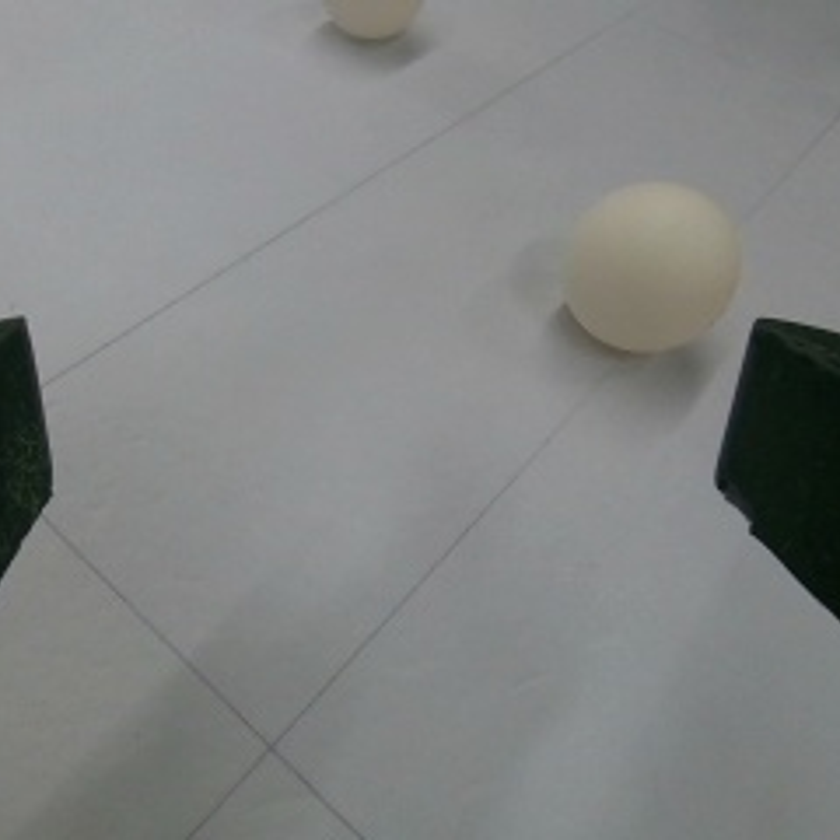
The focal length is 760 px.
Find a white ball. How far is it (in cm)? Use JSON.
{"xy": [659, 253], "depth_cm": 16.8}
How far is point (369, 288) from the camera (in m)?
0.198
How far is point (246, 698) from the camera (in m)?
0.131
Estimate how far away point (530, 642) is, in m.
0.143
